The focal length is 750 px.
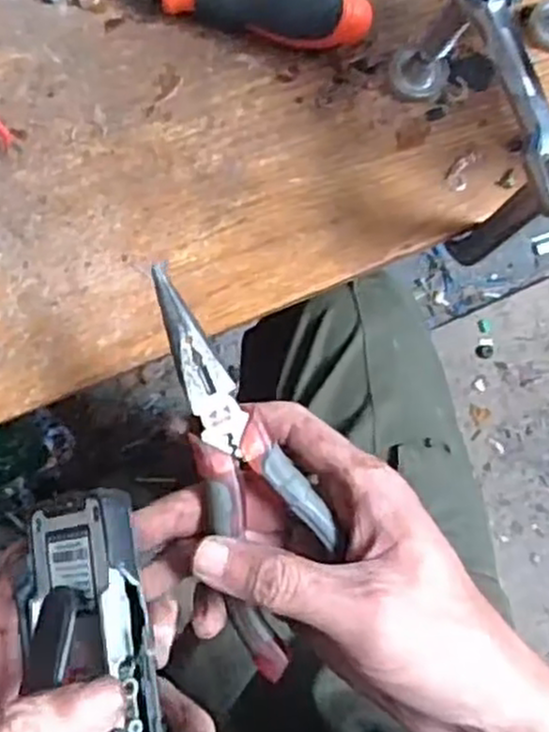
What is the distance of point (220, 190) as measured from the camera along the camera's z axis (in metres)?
0.36

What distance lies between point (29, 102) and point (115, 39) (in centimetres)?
5.5

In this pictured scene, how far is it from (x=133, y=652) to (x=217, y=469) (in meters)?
0.07

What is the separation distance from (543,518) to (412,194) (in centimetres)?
79.7

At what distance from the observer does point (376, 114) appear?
1.234ft

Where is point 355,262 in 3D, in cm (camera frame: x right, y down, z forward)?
(3.9, -5.1, 36.4)

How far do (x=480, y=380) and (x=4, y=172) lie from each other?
2.798 feet

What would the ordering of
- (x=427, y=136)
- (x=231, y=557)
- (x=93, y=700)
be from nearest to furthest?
1. (x=93, y=700)
2. (x=231, y=557)
3. (x=427, y=136)

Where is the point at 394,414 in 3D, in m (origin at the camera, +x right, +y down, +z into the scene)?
(0.081, 0.032, 0.515)

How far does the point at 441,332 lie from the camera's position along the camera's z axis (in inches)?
44.12

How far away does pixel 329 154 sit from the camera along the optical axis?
36.9 centimetres

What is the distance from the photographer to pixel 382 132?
0.38m

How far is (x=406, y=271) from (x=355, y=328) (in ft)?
2.10

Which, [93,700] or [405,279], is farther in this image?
[405,279]

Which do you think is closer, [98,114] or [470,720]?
[470,720]

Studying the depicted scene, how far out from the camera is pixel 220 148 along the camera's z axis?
36.7 cm

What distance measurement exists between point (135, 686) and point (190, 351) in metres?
0.12

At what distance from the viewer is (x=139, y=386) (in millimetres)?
1082

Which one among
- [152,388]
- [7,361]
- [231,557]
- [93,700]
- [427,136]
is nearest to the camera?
[93,700]

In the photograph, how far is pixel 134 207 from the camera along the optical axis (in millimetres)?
358

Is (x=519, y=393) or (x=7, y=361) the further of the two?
(x=519, y=393)

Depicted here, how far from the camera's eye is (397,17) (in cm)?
38.6

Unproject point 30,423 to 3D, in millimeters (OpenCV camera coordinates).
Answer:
(-341, 80, 1039)
